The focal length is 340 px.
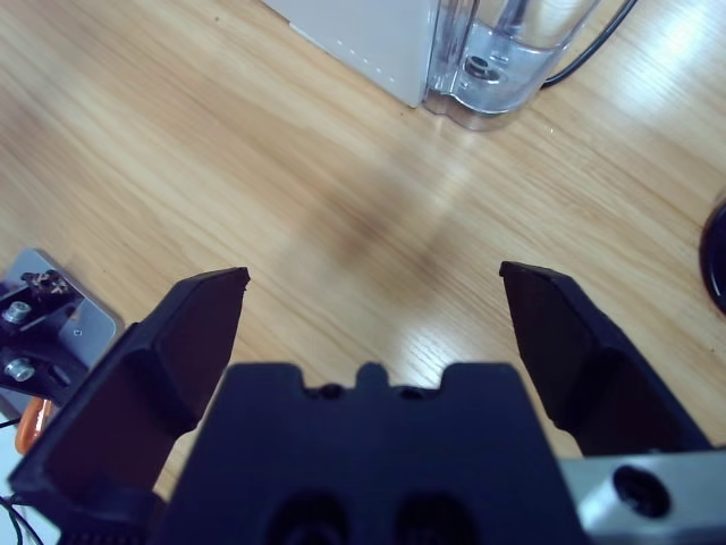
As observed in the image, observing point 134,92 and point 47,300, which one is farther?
point 134,92

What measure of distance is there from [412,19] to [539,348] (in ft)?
0.606

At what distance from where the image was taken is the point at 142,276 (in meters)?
0.268

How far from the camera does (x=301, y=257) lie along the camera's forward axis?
10.28 inches

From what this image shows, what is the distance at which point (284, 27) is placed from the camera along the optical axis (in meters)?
0.271

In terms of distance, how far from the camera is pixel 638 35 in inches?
9.95

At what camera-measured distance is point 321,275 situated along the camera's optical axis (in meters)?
0.259

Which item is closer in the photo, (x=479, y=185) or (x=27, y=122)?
(x=479, y=185)

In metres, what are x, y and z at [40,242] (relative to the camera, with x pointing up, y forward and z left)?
(0.038, 0.275, 0.277)

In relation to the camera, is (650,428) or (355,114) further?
(355,114)

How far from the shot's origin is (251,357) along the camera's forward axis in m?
0.260

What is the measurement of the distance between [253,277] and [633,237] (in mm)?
287

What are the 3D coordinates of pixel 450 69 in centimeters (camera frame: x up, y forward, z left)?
(13.8, 21.2, -5.0)

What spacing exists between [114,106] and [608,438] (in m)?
0.384

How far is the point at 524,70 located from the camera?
0.196 m

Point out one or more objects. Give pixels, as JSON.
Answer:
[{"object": "clear water tank", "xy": [505, 51]}]

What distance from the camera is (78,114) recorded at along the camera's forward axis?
0.912ft

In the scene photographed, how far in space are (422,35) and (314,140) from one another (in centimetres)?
10.9
